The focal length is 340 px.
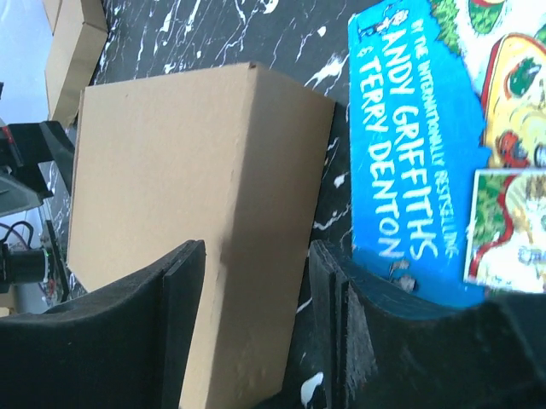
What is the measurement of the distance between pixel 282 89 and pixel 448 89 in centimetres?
7.0

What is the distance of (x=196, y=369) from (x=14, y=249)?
0.65 metres

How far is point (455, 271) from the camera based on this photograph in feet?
0.38

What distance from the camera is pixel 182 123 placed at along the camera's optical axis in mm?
185

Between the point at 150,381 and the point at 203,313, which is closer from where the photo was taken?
the point at 150,381

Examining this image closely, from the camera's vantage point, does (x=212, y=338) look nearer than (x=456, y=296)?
No

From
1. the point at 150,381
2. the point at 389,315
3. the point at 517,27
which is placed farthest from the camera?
the point at 517,27

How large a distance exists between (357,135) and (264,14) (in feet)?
0.46

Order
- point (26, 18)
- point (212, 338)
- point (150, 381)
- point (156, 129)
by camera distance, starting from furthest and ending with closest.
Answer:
point (26, 18) > point (156, 129) > point (212, 338) > point (150, 381)

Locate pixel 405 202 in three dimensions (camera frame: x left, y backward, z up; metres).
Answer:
(-0.052, -0.131, 0.002)

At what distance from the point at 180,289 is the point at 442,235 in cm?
9.4

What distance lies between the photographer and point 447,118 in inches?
4.86

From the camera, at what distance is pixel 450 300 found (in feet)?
0.38

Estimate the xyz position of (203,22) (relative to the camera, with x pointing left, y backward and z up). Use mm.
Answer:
(61, -288, 160)

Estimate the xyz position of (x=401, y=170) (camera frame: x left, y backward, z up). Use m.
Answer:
(-0.051, -0.134, 0.015)

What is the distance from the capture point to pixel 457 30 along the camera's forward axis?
0.405ft

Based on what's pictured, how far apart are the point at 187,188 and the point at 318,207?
0.246 ft

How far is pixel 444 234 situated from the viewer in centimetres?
12.0

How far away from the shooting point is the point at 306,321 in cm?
19.9

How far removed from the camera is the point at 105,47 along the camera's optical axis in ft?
1.52

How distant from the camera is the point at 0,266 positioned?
0.55 metres

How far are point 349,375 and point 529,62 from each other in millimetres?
112

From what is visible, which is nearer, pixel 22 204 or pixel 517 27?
pixel 517 27
